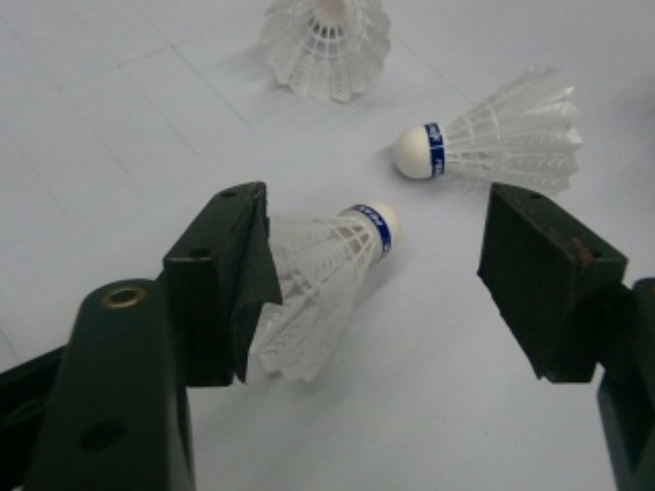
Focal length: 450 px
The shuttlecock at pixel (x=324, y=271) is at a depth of 5.8 inches.
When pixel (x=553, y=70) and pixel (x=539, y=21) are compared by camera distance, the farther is pixel (x=539, y=21).
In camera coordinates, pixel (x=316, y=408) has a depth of 6.5 inches.
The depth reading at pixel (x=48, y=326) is 6.5 inches.
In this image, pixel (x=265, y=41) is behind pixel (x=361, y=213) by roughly 1.9 inches.
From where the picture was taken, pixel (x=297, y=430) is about 6.3 inches away.
